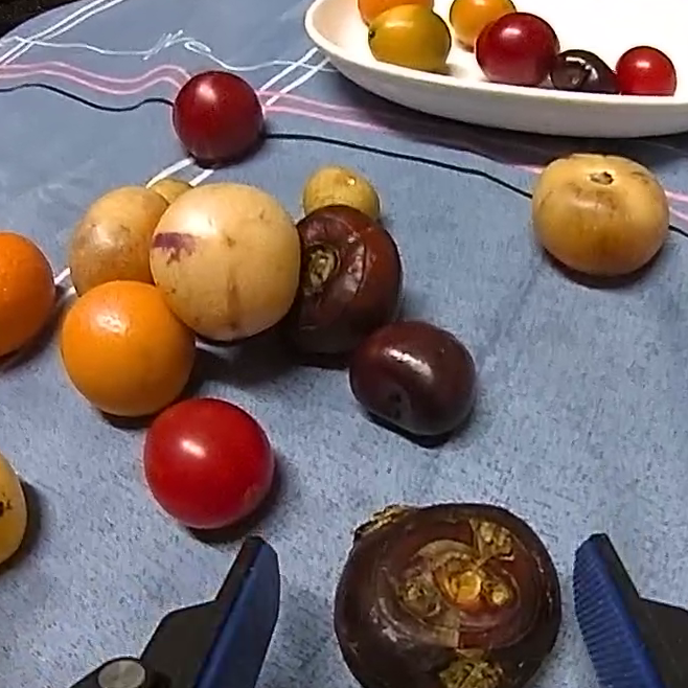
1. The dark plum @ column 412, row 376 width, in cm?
It measures about 3.2 cm.
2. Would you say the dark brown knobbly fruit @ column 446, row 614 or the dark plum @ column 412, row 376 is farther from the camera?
The dark plum lies farther out.
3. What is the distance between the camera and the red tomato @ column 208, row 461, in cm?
The camera is 13.5 cm from the red tomato @ column 208, row 461.
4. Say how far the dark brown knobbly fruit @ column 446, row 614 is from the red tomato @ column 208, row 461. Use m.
Approximately 0.062 m.
